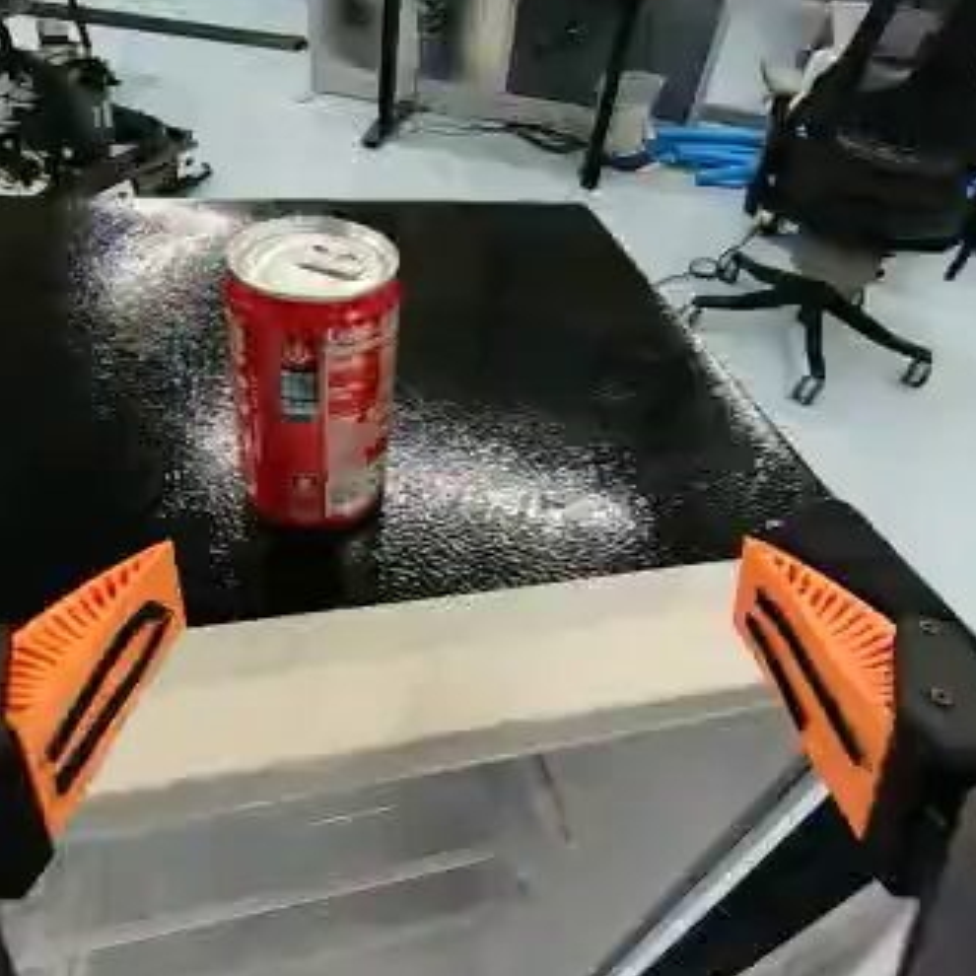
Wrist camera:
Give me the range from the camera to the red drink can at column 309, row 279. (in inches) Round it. Approximately 9 inches.
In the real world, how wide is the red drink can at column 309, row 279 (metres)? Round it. Approximately 0.05 metres.
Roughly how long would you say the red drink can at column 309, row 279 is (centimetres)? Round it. Approximately 11 centimetres.
